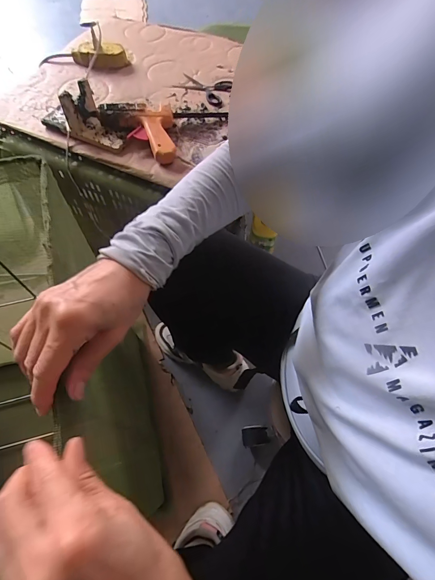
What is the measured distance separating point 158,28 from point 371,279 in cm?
103.1

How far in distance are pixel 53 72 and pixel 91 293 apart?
0.846m

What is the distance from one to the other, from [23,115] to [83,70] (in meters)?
0.208

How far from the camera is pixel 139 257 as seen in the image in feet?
0.879

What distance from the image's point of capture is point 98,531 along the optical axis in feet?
0.531

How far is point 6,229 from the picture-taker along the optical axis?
2.926ft

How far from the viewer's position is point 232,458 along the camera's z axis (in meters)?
0.734

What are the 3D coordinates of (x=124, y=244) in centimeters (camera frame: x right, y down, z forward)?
(-8.0, -3.9, 27.6)

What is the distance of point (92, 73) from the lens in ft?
2.589

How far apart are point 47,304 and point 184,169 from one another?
50.4cm

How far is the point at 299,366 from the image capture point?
372mm

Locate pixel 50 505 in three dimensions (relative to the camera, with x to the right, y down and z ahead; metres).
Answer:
(-0.089, 0.115, 0.171)

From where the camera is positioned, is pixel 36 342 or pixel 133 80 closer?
pixel 36 342

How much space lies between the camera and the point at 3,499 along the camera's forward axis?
0.175 meters

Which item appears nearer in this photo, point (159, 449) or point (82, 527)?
point (82, 527)

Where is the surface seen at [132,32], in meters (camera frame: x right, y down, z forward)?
(-0.238, -0.719, 0.898)

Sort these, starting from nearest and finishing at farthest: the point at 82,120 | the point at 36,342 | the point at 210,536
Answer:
1. the point at 36,342
2. the point at 210,536
3. the point at 82,120

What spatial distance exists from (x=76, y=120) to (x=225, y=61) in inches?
17.22

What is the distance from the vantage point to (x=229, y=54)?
85.7 centimetres

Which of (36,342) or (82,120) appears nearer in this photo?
(36,342)

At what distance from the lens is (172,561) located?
182 mm

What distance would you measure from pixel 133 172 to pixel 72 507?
0.619m

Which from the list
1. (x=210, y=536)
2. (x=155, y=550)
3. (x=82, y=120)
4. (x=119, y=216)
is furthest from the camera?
(x=119, y=216)
